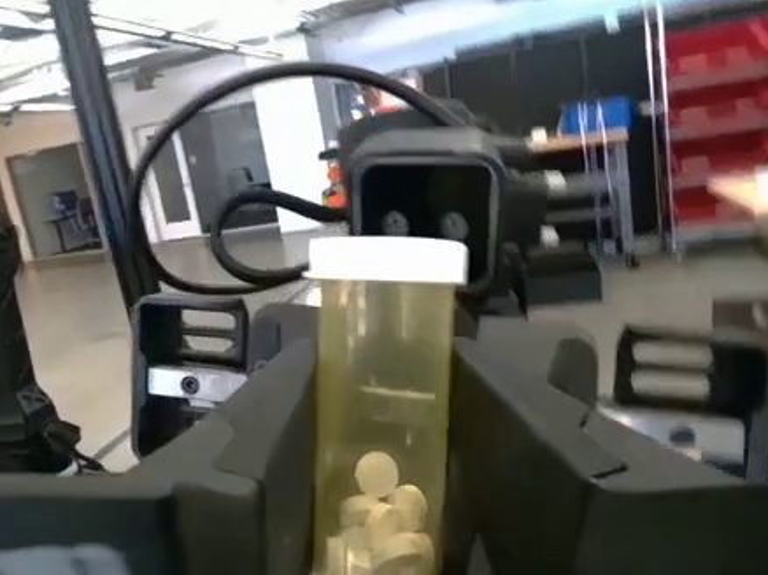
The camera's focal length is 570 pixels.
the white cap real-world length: 0.026 m
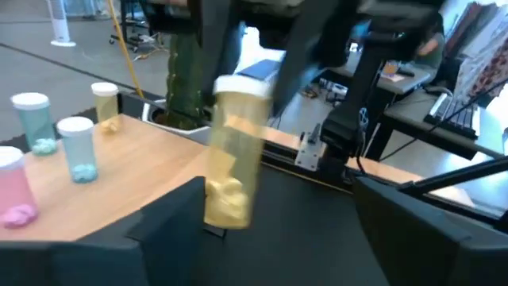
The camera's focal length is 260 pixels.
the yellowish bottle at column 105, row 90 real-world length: 0.064 m
